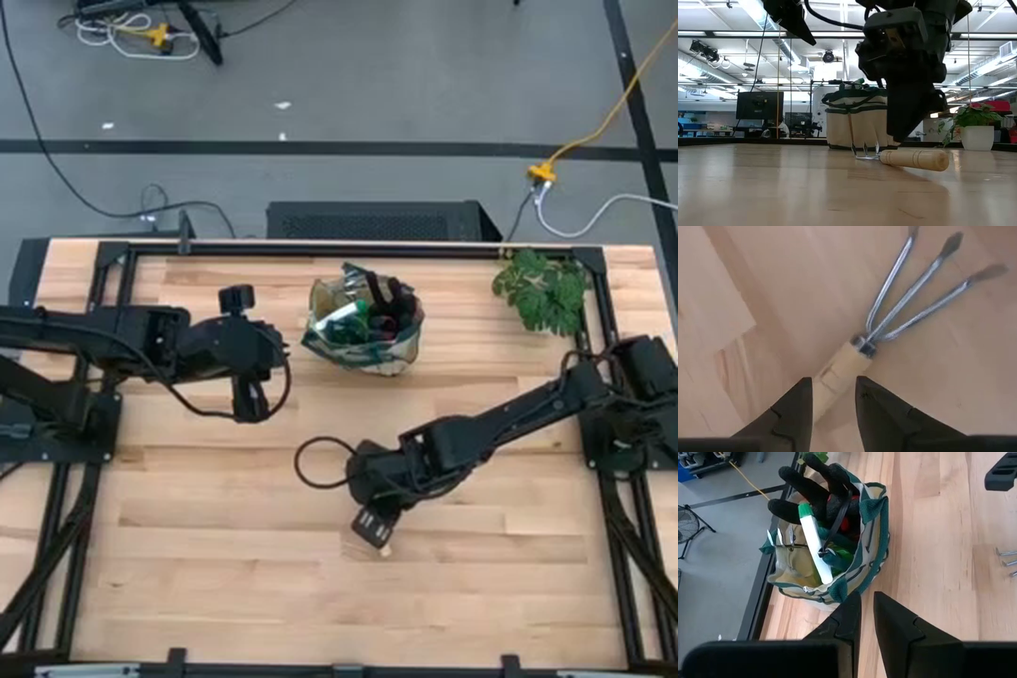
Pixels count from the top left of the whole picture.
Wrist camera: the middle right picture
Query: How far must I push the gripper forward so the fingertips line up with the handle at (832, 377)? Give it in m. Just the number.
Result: 0.015
